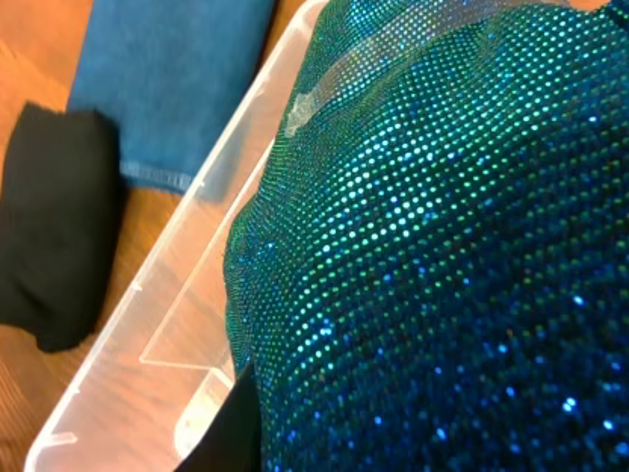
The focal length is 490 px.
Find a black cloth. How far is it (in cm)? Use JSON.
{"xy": [61, 197], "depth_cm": 47.7}
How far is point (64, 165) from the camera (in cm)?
47.5
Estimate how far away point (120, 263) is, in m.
0.512
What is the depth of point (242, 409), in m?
0.068
